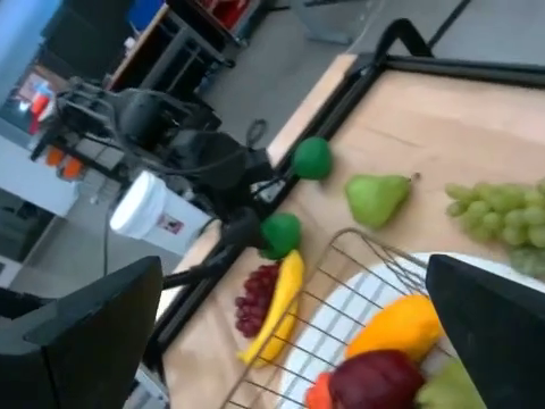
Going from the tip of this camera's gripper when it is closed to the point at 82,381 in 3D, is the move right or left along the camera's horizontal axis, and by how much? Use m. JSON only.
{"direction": "left", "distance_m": 0.042}

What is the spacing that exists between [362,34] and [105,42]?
2.857 meters

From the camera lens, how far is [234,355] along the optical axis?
59.7cm

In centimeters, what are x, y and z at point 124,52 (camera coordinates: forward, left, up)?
(388.7, 160.1, 163.5)

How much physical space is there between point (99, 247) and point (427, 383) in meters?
4.368

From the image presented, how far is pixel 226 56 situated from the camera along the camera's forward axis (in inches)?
167.37

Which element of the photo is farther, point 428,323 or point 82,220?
point 82,220

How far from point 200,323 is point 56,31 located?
4.198 m

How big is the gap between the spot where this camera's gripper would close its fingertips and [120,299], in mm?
50

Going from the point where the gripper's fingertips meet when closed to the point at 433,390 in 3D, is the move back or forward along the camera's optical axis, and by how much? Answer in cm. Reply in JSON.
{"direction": "forward", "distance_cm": 17.2}

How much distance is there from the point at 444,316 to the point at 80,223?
5794 mm

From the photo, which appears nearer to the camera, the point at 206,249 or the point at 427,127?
the point at 427,127

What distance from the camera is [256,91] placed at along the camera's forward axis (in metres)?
3.344

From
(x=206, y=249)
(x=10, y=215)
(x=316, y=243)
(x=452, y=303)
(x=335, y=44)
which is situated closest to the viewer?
(x=452, y=303)

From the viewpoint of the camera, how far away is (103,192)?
2.556 m

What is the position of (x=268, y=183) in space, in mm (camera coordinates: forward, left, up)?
(723, 9, 41)

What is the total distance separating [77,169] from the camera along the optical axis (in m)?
2.400

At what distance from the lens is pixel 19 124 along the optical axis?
452.4cm

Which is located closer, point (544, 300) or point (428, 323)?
point (544, 300)

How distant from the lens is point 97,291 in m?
0.077

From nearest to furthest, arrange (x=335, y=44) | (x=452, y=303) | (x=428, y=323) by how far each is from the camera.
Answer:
(x=452, y=303) < (x=428, y=323) < (x=335, y=44)

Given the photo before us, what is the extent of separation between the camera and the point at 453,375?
0.964 ft

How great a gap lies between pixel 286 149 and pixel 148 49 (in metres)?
3.704

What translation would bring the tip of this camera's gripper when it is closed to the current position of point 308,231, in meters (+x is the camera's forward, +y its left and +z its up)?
(0.511, -0.053, -0.026)

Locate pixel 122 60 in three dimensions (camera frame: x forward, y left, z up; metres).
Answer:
(3.831, 1.603, 1.527)

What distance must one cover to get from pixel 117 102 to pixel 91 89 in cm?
9.5

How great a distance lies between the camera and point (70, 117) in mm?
576
